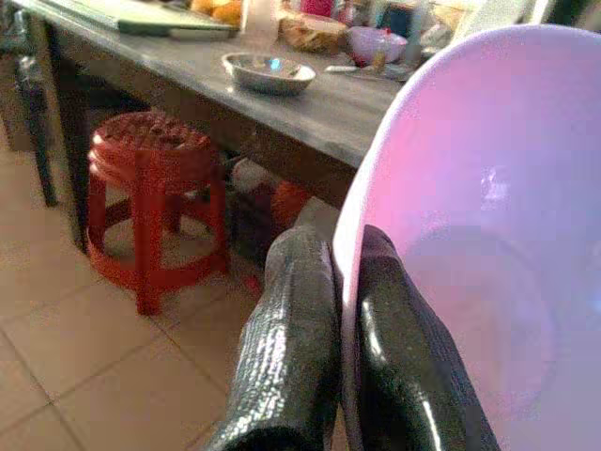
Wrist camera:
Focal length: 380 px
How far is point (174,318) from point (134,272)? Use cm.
16.9cm.
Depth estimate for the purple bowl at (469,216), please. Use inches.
5.7in.
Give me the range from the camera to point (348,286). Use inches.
2.7in.
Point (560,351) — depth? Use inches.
5.6in.
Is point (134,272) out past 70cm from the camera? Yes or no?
Yes.
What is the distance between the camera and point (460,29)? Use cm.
84.2cm.
